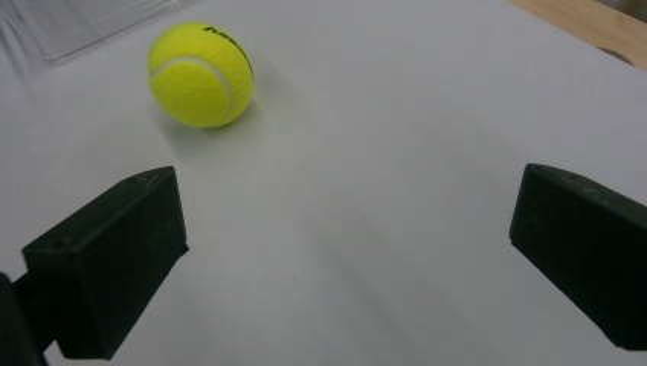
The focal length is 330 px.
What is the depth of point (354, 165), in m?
0.222
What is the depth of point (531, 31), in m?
0.276
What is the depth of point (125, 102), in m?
0.258
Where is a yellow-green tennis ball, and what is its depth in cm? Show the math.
Location: (200, 73)
Opposite edges: (200, 23), (200, 127)
Span in the image = 127 − 23 = 104 px
Physical span ≈ 6.3 cm
Depth = focal length × physical span ÷ span in the image = 330 × 6.3 ÷ 104 = 20.0 cm
